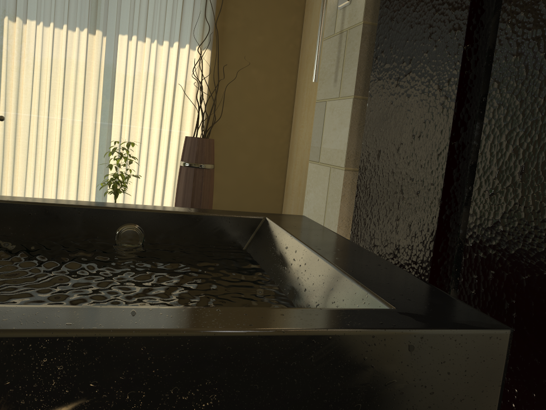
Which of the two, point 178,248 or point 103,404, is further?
point 178,248

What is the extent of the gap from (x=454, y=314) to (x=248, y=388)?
392mm

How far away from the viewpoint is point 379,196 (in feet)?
6.09

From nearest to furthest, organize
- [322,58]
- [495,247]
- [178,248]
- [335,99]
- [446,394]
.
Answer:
[446,394] → [495,247] → [178,248] → [335,99] → [322,58]

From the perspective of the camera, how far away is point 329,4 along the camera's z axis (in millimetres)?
2448

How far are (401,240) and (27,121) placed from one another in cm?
285

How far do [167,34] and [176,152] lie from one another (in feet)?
2.80

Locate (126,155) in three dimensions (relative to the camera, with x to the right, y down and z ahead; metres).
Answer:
(-1.08, -0.37, 3.64)

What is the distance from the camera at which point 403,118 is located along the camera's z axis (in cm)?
173

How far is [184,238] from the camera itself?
1636 millimetres

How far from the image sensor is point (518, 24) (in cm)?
123

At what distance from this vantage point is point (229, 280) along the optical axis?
4.32 ft

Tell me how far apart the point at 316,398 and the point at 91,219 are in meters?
1.05

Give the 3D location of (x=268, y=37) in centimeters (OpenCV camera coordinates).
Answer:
(-3, -130, 381)

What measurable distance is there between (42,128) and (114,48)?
0.75 m

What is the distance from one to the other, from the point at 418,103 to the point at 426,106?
0.05m

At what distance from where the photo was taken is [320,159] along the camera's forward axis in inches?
95.5

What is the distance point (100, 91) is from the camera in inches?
138

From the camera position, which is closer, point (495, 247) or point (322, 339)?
point (322, 339)

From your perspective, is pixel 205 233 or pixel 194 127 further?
pixel 194 127

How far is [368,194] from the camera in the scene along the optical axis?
1.94 meters

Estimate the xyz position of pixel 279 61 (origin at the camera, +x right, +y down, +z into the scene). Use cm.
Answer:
(5, -113, 386)

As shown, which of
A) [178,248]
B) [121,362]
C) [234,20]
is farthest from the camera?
[234,20]
